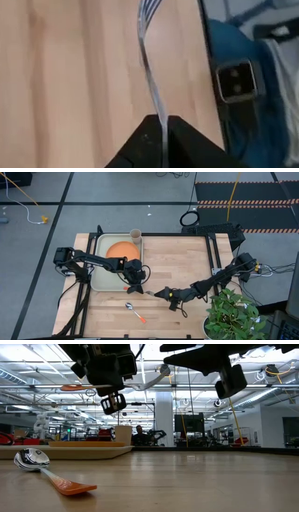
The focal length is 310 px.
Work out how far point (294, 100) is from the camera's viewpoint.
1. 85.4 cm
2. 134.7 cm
1.
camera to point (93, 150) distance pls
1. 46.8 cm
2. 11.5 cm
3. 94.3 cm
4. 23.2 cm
4.
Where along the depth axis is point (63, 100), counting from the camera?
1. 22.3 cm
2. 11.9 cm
1.
